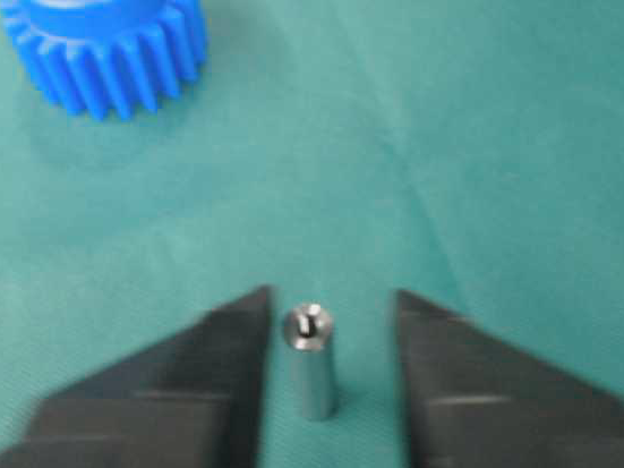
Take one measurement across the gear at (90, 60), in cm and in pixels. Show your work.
Real size: about 6.1 cm
Edge pixels: (20, 60), (205, 60)
Size in pixels = 205 - 20 = 185 px
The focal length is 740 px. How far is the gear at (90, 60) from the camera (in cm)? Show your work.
Distance = focal length * real size / size in pixels = 740 * 6.1 / 185 = 24.4 cm
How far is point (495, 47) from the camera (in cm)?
27.0
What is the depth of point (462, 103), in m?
0.257
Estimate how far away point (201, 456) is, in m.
0.093
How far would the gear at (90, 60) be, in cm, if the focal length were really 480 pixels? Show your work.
Distance = focal length * real size / size in pixels = 480 * 6.1 / 185 = 15.8 cm
